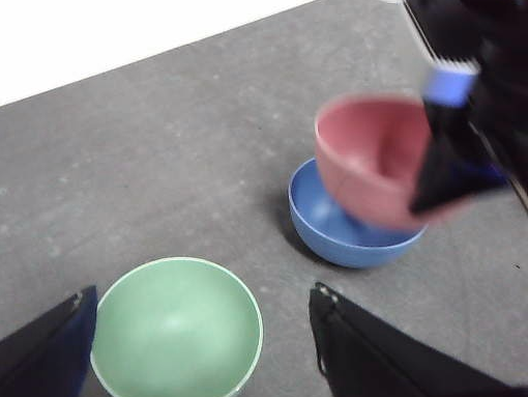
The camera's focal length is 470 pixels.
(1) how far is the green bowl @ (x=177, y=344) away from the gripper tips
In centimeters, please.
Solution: 34.4 centimeters
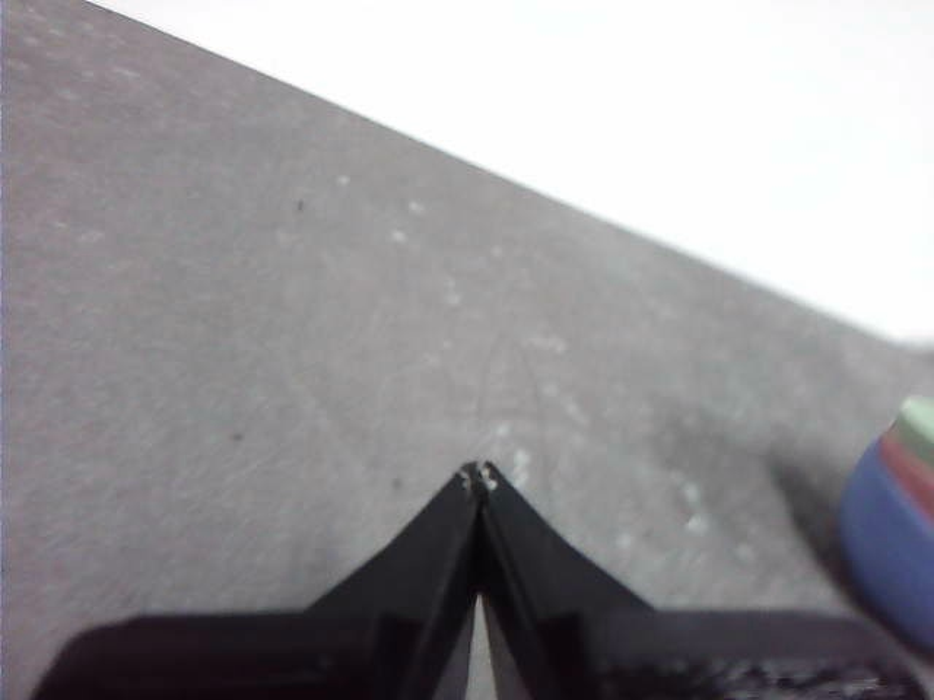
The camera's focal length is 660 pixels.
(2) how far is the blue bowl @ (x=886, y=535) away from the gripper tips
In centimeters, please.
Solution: 34.8 centimeters
